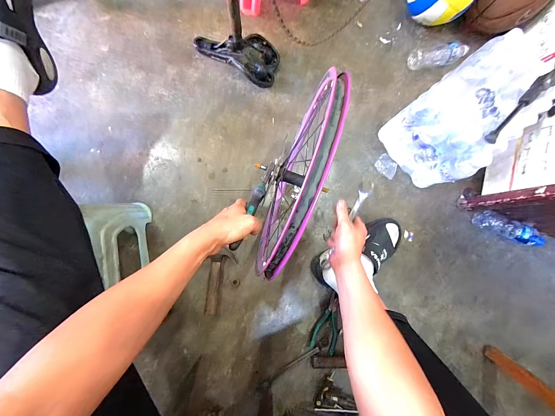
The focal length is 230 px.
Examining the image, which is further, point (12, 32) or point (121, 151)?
point (121, 151)

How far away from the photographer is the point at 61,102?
648 mm

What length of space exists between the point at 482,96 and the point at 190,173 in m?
0.771

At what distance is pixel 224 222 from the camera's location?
37.6 centimetres

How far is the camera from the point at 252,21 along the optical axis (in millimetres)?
742

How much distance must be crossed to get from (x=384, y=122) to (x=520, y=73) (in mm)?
333

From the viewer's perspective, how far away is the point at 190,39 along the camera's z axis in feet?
2.334

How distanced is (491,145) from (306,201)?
570mm

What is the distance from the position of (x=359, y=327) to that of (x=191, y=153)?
1.973 feet

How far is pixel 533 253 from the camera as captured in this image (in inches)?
29.99

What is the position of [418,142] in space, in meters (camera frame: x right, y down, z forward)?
(0.381, -0.177, 0.634)

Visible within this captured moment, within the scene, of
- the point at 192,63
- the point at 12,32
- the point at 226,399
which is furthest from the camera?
the point at 192,63

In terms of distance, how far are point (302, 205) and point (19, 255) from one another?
383 millimetres

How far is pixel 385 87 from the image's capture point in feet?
2.550

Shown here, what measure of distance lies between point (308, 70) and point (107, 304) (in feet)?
2.593

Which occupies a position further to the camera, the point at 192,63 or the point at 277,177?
the point at 192,63

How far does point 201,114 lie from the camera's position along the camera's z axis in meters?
0.692

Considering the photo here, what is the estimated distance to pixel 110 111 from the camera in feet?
2.178

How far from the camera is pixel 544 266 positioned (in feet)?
2.589

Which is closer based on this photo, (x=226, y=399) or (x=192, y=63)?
(x=226, y=399)

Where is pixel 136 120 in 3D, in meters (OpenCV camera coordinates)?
(-0.403, -0.249, 0.668)

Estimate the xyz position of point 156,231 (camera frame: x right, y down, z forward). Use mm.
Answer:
(-328, 65, 633)

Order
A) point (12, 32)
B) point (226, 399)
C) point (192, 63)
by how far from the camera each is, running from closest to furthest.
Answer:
point (12, 32) < point (226, 399) < point (192, 63)
